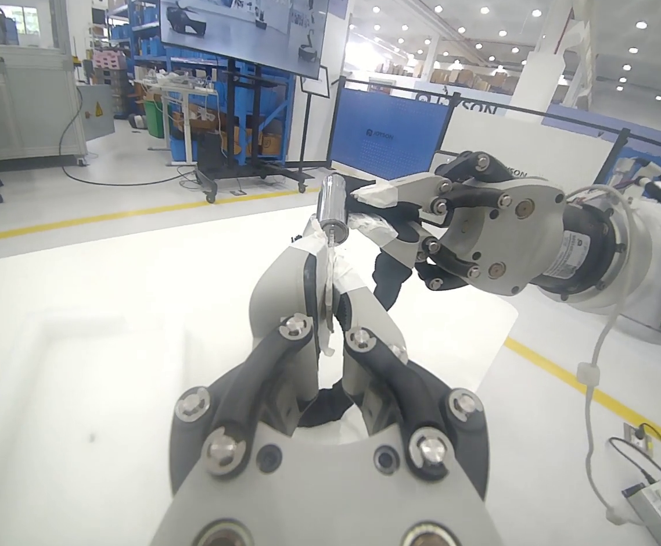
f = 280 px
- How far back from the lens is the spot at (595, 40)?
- 4344mm
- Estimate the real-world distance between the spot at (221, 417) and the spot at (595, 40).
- 7726mm
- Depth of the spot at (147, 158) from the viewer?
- 3099mm
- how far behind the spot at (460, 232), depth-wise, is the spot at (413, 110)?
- 2676mm
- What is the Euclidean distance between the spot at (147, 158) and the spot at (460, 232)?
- 3876mm
